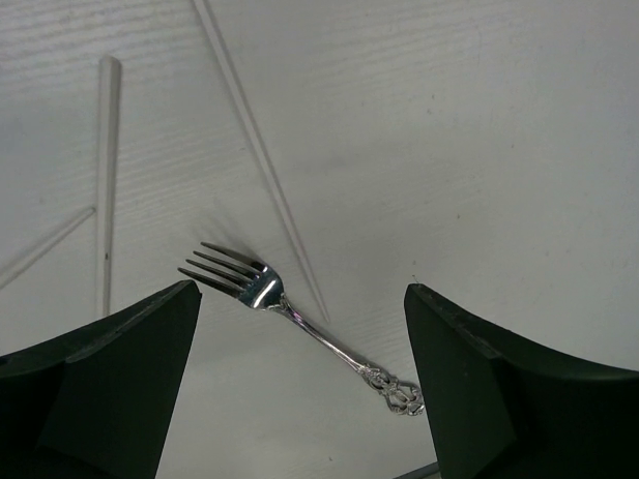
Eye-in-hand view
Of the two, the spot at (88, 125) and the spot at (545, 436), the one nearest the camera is the spot at (545, 436).
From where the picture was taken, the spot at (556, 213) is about 0.27 meters away.
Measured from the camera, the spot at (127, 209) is 0.21 meters away.
